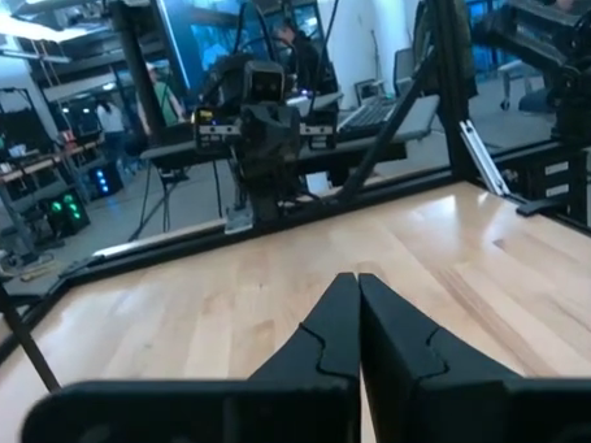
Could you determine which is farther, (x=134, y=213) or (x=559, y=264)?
(x=134, y=213)

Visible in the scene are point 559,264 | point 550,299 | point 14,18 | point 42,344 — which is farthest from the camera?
point 14,18

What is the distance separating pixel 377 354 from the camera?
0.080 meters

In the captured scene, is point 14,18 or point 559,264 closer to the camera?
point 559,264

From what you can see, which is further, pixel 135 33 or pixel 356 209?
pixel 135 33

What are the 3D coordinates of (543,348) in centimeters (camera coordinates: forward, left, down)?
(32.3, -19.9, 10.2)

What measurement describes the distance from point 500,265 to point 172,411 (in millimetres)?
483

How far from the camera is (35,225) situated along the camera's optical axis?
4617mm

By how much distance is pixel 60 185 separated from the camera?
4.816 m

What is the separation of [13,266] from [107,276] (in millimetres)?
4216

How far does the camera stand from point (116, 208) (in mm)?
5323

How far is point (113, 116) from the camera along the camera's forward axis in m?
4.996

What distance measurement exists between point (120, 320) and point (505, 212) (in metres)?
0.556

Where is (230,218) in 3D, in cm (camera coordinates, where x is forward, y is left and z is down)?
(81.1, 12.3, -0.5)

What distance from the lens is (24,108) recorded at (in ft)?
15.626

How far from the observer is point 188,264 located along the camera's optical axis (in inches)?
27.97

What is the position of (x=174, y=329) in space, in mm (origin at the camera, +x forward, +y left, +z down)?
(515, 145, 130)

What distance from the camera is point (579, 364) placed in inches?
11.75

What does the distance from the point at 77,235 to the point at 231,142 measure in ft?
15.761

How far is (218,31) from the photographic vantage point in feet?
4.076

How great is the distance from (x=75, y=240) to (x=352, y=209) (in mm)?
4524

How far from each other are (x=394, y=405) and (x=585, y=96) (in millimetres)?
856

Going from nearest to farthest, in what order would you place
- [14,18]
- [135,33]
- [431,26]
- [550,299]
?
[550,299]
[431,26]
[135,33]
[14,18]
